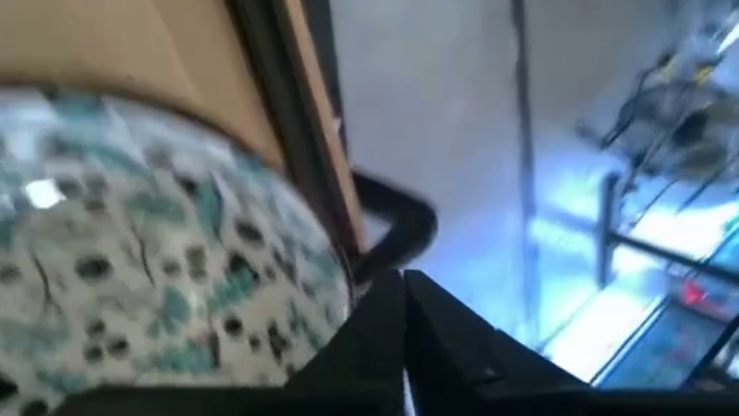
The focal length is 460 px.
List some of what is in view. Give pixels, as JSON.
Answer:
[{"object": "patterned bowl", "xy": [113, 247]}]

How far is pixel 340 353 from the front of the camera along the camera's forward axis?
0.06 m

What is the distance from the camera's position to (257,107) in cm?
24.1

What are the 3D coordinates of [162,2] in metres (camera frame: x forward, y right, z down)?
(0.193, -0.089, -0.089)

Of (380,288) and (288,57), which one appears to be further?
(288,57)

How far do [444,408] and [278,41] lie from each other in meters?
0.21

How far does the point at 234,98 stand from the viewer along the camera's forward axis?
0.23m

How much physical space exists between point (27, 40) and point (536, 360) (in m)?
0.20

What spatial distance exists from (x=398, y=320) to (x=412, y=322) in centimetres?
1.1

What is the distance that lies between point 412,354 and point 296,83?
0.619 feet

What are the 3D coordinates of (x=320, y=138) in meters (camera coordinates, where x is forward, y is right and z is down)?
(0.259, -0.028, -0.039)

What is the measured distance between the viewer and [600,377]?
9.516 feet

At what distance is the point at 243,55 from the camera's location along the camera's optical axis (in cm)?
22.7

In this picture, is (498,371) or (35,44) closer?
(498,371)

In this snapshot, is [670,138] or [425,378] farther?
[670,138]

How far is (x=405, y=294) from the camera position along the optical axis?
0.09m

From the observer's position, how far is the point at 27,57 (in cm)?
16.9

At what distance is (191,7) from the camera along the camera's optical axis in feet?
0.66
